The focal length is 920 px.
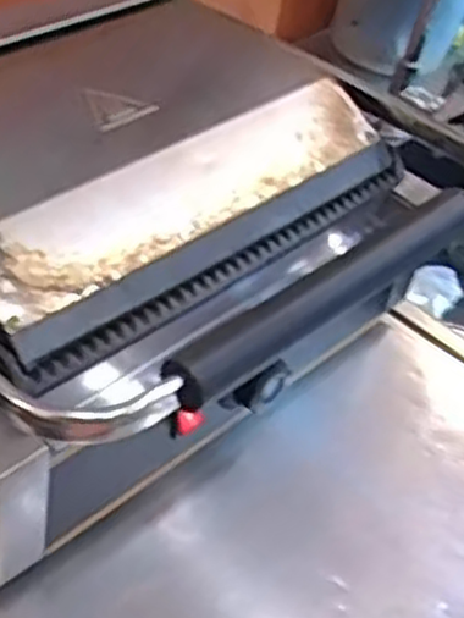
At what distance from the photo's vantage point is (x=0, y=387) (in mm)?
423

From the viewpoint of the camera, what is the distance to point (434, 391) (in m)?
0.75

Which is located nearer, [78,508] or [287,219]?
[78,508]

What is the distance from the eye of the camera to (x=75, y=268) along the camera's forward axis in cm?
51.9

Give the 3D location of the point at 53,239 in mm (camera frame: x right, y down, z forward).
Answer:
(-102, -39, 518)

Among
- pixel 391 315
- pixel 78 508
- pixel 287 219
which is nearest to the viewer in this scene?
pixel 78 508

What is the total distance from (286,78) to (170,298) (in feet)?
0.84

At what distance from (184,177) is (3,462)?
8.96 inches

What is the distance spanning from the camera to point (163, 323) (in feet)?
1.78

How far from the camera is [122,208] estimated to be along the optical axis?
55.5 centimetres

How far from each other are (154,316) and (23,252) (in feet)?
0.28

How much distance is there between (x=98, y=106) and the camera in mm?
614

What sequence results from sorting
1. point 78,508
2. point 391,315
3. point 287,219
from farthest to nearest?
point 391,315 → point 287,219 → point 78,508

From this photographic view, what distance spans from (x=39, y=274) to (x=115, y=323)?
0.167 feet

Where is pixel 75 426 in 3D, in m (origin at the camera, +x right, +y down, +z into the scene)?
(-0.074, 0.055, 0.427)

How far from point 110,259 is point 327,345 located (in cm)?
18.3

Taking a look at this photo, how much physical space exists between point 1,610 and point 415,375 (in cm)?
37.4

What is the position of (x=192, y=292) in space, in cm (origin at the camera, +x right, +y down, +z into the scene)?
(-2.5, -1.0, 56.1)

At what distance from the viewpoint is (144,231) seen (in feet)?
1.82

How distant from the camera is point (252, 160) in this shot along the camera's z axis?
632 mm

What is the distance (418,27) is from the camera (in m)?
1.11

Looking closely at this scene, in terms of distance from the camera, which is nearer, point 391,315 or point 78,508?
point 78,508
